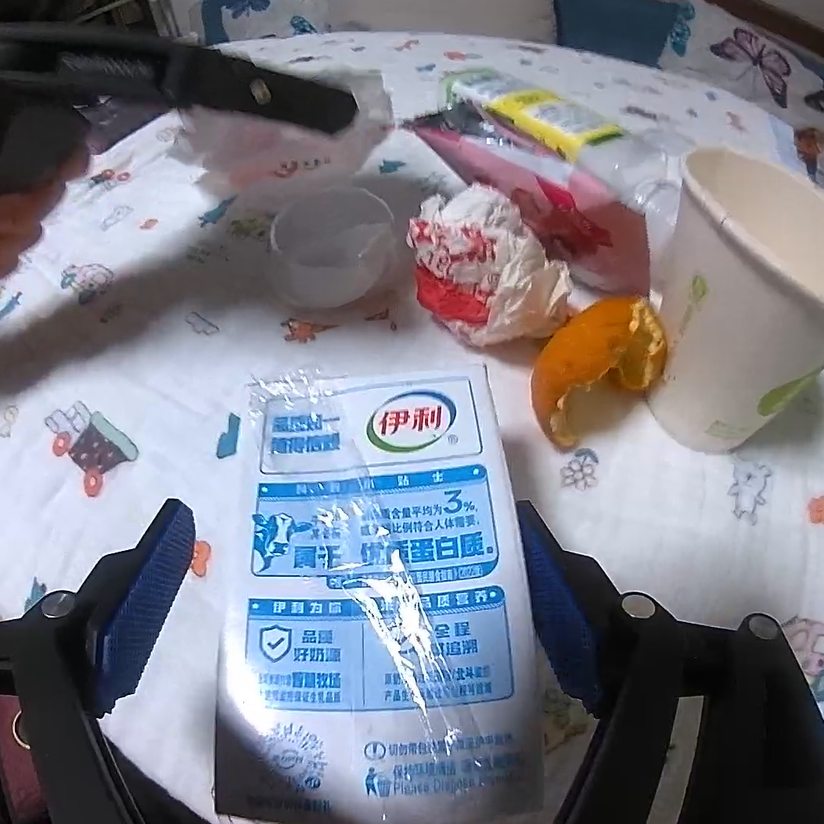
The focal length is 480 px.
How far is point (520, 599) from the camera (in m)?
0.081
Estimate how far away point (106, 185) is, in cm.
33.5
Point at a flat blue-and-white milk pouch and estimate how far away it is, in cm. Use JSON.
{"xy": [383, 580], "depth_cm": 8.8}
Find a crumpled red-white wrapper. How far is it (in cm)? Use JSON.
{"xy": [481, 275], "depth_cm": 14.6}
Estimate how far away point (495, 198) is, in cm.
15.4
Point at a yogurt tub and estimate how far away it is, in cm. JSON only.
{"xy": [332, 255], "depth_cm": 19.4}
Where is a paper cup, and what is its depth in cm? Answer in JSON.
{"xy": [759, 298], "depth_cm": 8.1}
